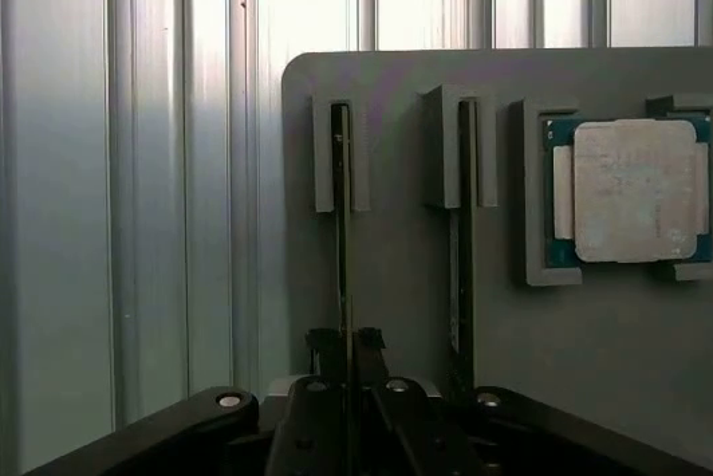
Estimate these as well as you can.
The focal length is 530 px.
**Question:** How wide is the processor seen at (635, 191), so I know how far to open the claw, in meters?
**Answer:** 0.050

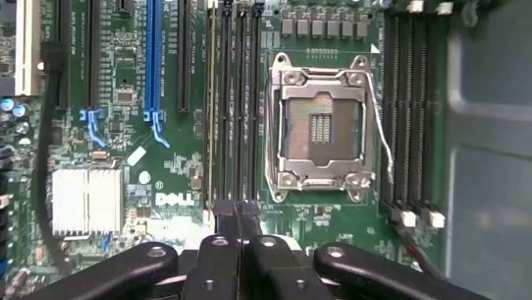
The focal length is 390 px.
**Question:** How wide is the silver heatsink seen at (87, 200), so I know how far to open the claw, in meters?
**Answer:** 0.047

